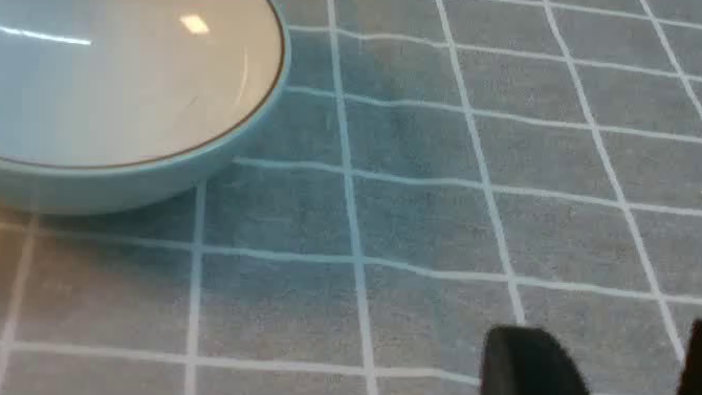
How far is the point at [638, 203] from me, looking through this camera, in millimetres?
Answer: 339 mm.
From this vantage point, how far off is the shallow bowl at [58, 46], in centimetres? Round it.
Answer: 32 cm.
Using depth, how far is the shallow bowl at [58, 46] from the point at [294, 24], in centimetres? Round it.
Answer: 10 cm.
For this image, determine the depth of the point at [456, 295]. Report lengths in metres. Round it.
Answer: 0.29 m.
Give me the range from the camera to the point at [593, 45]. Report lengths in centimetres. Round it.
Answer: 40 cm.
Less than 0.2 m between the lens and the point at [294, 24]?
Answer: No.
